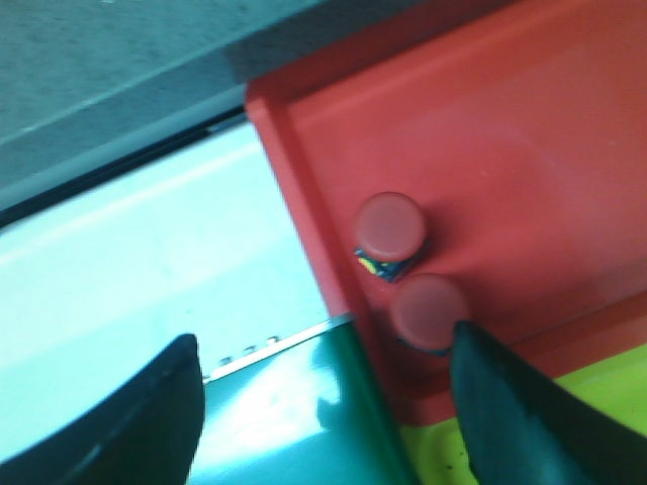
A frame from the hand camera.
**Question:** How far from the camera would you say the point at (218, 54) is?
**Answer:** 28.5 cm

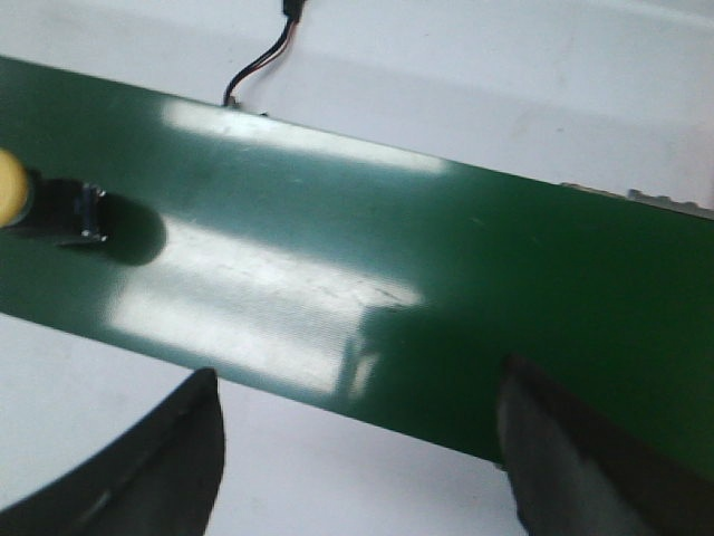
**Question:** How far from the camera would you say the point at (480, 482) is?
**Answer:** 34.1 cm

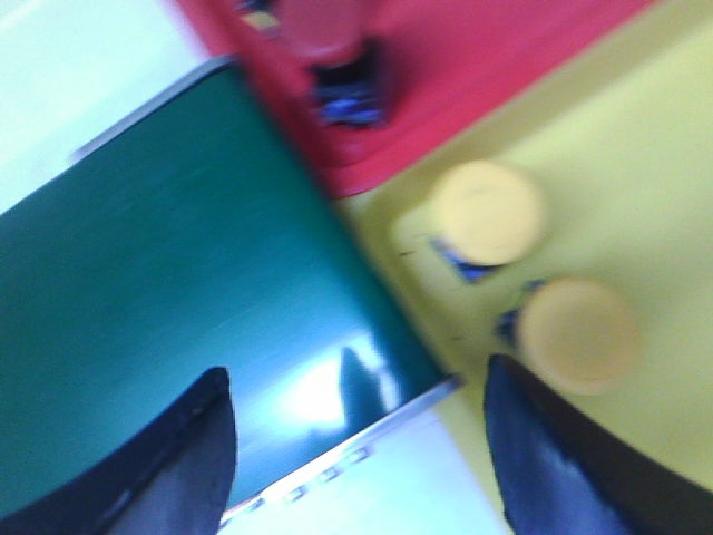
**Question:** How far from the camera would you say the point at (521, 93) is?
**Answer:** 24.4 cm

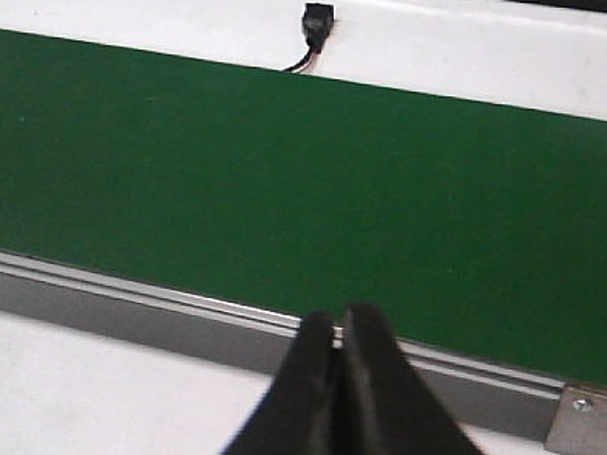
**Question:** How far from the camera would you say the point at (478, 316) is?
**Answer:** 33.6 cm

